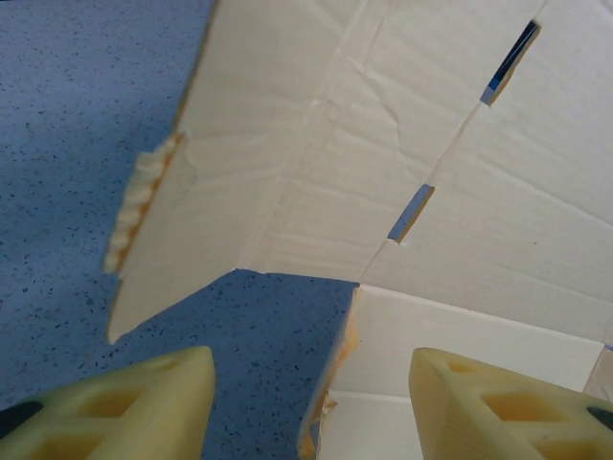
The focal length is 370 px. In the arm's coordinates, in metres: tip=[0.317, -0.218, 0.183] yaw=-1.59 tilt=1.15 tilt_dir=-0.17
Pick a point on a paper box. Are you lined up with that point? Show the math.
Paper box: pixel (330, 403)
Going straight down, the gripper lands at: (224, 448)
Gap right in the picture ~ 0.021 m
Gap up in the picture ~ 0.001 m
Picture right, in the arm's axes = (cos(yaw), sin(yaw)) = (cos(-1.59), sin(-1.59)) = (-0.019, -1.000)
Picture up, in the arm's axes = (-sin(yaw), cos(yaw)) = (1.000, -0.019)
Move = gap right * picture right + gap up * picture up = 0.021 * (-0.019, -1.000) + 0.001 * (1.000, -0.019) = (0.001, -0.021) m
Goal = tip + move = (0.317, -0.218) + (0.001, -0.021) = (0.318, -0.239) m
Length of the move = sqrt(0.001**2 + (-0.021)**2) = 0.021 m
Lined up (within 0.02 m)? 0.021 >= 0.02, so no
